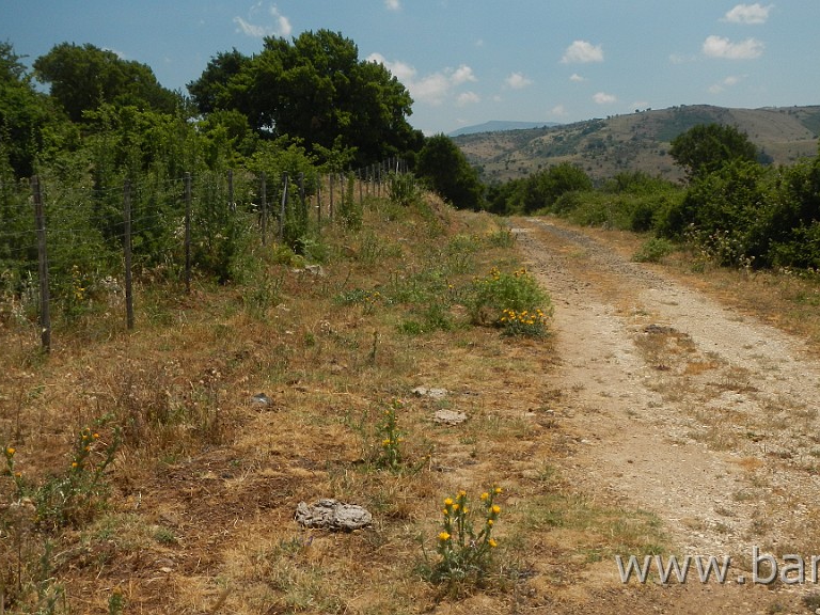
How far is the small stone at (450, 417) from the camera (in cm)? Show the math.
Opposite edges: (433, 415), (467, 419)
True size ≈ 31.7 cm
Apparent size = sqrt((467 - 433)^2 + (419 - 415)^2) = 34 px
Focal length ≈ 680 px
Distance from the camera = focal length * true size / apparent size = 680 * 31.7 / 34 = 634.0 cm
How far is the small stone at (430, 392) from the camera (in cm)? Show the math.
Opposite edges: (411, 391), (448, 394)
True size ≈ 37.4 cm
Apparent size = sqrt((448 - 411)^2 + (394 - 391)^2) = 37 px
Distance from the camera = focal length * true size / apparent size = 680 * 37.4 / 37 = 687.4 cm
